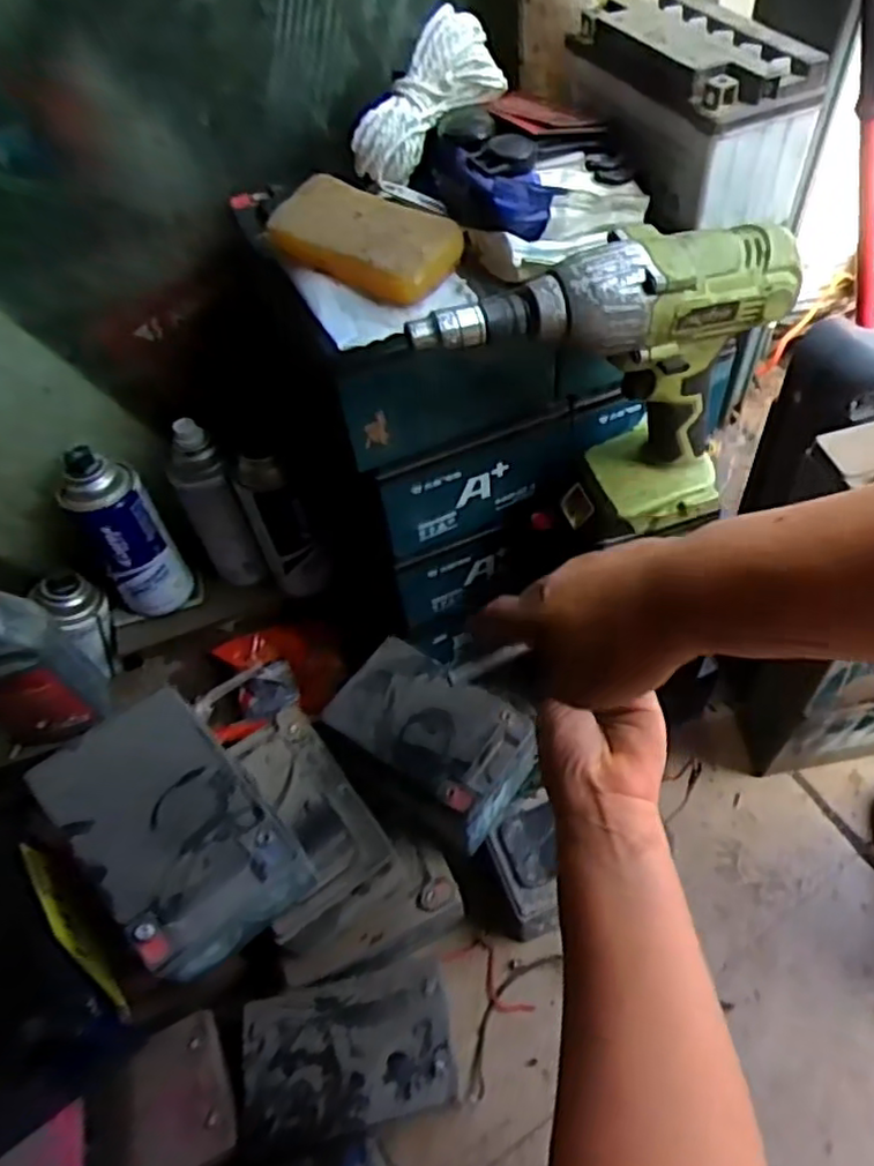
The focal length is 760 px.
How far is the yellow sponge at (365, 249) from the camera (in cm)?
44.4
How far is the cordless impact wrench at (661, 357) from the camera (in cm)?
47.1
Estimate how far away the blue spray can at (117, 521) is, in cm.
61.4
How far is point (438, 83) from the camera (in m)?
0.450
